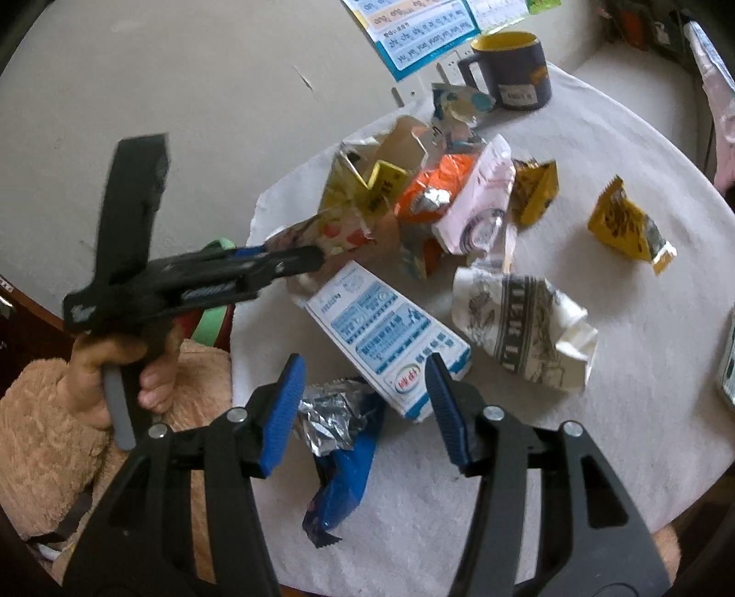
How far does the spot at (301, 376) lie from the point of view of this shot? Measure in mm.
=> 112mm
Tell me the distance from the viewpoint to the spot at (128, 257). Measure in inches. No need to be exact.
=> 4in
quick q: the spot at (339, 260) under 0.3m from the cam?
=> Yes
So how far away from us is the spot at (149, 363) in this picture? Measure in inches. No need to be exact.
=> 5in
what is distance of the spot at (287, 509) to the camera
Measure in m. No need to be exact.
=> 0.17m
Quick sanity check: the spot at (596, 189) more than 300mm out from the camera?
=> No
